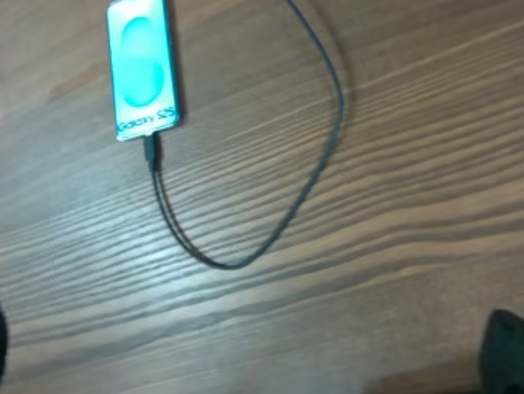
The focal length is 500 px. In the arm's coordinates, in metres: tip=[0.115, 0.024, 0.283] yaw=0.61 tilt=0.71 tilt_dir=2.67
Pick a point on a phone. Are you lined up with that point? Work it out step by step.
Phone: at (143, 72)
Spot straight below the gripper: (399, 269)
Offset right in the image ≈ -0.227 m
Offset up in the image ≈ 0.178 m
Image right, in the arm's axes = (cos(yaw), sin(yaw)) = (cos(0.61), sin(0.61)) = (0.820, 0.573)
Image up, in the arm's axes = (-sin(yaw), cos(yaw)) = (-0.573, 0.820)
Move = offset right * image right + offset up * image up = -0.227 * (0.820, 0.573) + 0.178 * (-0.573, 0.820) = (-0.288, 0.016) m
Goal = tip + move = (0.115, 0.024) + (-0.288, 0.016) = (-0.173, 0.040) m
Length of the move = sqrt((-0.288)^2 + 0.016^2) = 0.288 m
Lined up (within 0.02 m)? 0.288 >= 0.02, so no
